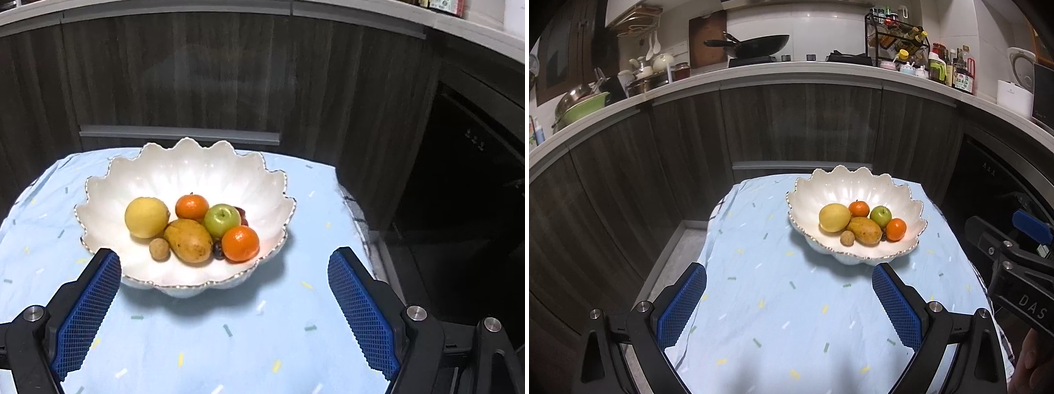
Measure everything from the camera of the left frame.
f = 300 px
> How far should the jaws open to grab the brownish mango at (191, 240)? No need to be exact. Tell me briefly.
Around 5 cm across.
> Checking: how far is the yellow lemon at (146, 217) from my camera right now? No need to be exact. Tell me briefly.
Close to 37 cm.
